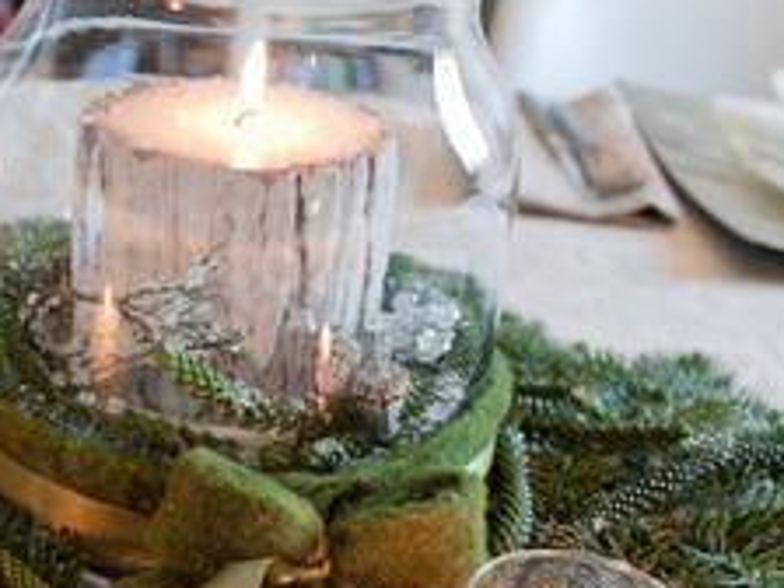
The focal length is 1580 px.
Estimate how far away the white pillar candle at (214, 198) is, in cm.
60.1
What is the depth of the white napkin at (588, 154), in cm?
109.3
